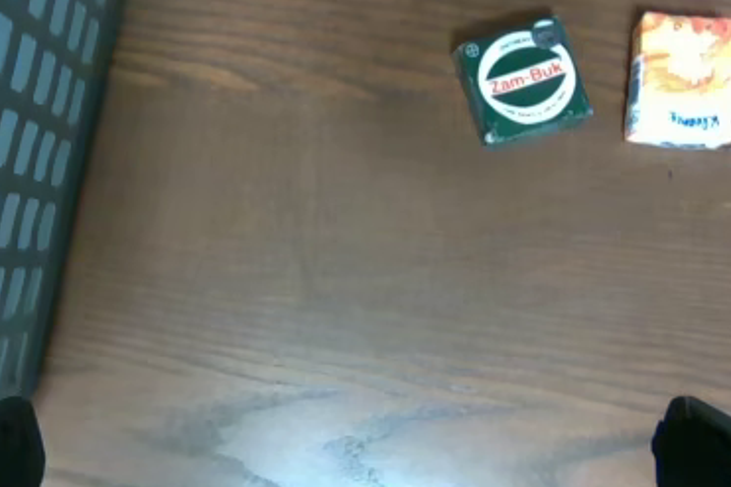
Along the direction of approach, how far does the packet @ <680, 109> lie ahead of the tips? -> Roughly 28 cm.
For alignment with the packet @ <680, 109>, what lateral step should the arm take? -> About 19 cm to the right.
